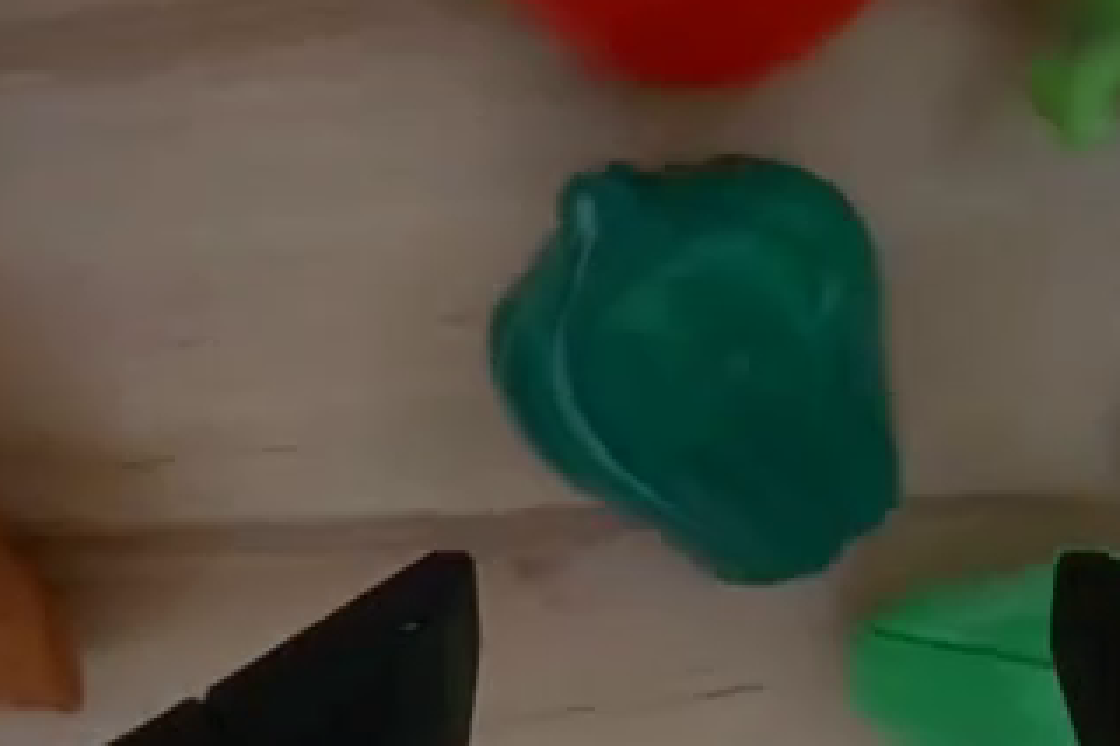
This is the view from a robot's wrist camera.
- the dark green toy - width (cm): 4.7
